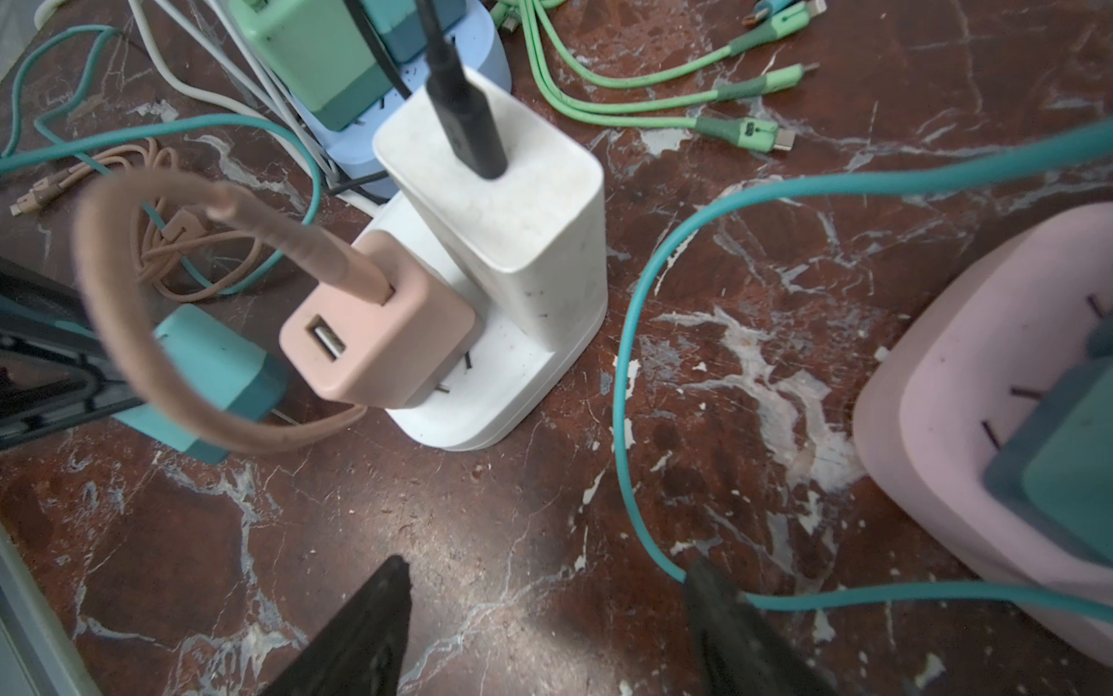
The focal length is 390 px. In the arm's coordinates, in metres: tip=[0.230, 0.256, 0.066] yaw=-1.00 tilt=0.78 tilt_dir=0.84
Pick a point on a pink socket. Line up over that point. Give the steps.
Pink socket: pixel (963, 422)
Going straight down, the gripper lands at: (577, 537)
Error right in the image ≈ 0.108 m
Error up in the image ≈ 0.034 m
Image right, in the arm's axes = (cos(yaw), sin(yaw)) = (cos(-1.00), sin(-1.00)) = (0.540, -0.841)
Image up, in the arm's axes = (-sin(yaw), cos(yaw)) = (0.841, 0.540)
Move = error right × image right + error up × image up = 0.108 × (0.540, -0.841) + 0.034 × (0.841, 0.540) = (0.087, -0.072) m
Target = tip + move = (0.230, 0.256) + (0.087, -0.072) = (0.317, 0.184) m
Length of the move = √(0.087² + (-0.072)²) = 0.113 m
Lined up before moving (within 0.02 m)? 0.113 ≥ 0.02, so no
